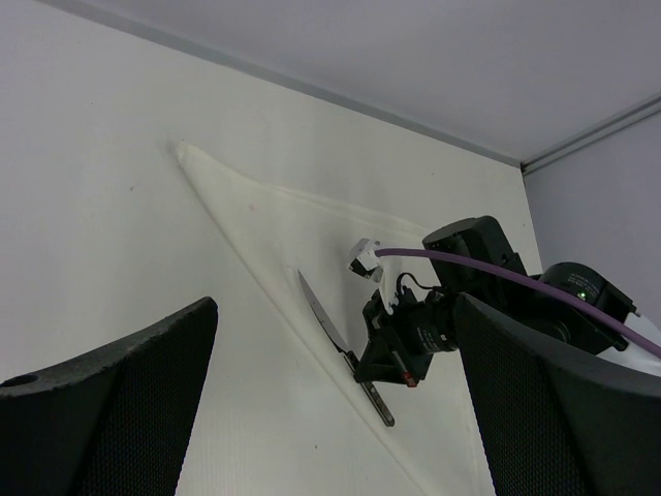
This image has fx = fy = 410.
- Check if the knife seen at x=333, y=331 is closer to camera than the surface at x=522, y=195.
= Yes.
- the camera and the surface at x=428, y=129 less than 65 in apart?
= Yes.
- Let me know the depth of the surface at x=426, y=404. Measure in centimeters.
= 57.2
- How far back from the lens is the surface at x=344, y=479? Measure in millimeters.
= 475
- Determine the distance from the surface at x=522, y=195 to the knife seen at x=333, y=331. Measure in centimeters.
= 59.0
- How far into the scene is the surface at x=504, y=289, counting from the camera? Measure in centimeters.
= 35.4
